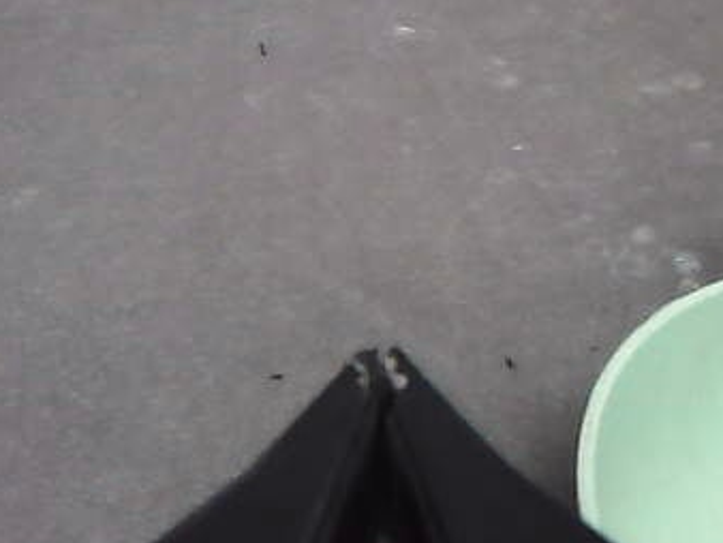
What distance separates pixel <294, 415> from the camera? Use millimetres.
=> 301 millimetres
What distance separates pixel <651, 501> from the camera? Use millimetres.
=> 215 millimetres
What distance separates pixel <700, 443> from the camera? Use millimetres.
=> 227 millimetres
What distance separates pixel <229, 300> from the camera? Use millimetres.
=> 345 millimetres
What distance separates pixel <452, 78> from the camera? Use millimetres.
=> 480 millimetres
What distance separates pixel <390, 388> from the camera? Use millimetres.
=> 118 millimetres
